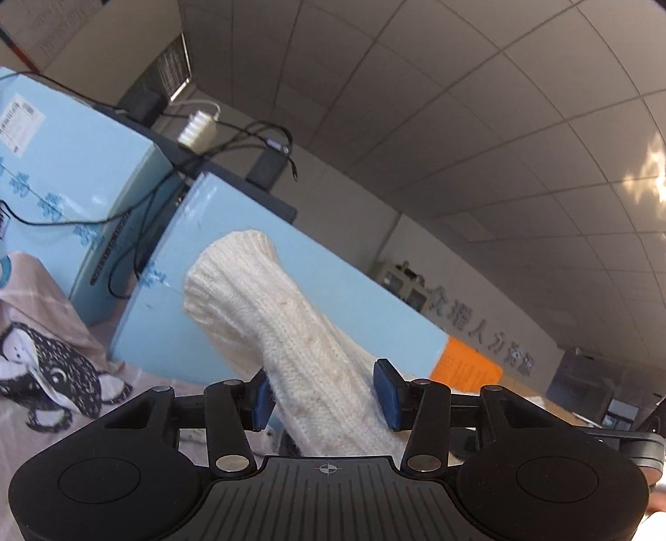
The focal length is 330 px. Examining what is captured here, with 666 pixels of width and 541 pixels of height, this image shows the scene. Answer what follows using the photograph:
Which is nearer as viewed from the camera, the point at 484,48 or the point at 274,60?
the point at 484,48

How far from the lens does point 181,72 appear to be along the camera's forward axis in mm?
3114

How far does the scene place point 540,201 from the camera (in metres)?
2.388

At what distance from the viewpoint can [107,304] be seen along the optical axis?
0.404m

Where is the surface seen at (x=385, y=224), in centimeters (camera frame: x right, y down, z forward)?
(71.3, -61.7, 435.7)

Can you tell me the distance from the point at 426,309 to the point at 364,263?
3.512 ft

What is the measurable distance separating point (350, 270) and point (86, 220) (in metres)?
0.356

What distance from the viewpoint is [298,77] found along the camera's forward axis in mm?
2652

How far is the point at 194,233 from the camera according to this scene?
1.155ft

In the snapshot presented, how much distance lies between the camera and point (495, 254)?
3.860 m

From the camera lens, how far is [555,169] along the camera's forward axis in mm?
1946

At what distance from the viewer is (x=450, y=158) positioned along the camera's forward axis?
8.853ft

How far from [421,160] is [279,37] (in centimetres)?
176.0

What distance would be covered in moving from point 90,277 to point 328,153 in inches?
152.37

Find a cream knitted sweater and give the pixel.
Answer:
[280,333]

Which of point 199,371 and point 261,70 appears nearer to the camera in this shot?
point 199,371

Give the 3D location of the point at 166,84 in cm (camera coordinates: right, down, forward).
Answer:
(-191.7, -219.4, 299.2)

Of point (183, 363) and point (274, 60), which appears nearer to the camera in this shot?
point (183, 363)
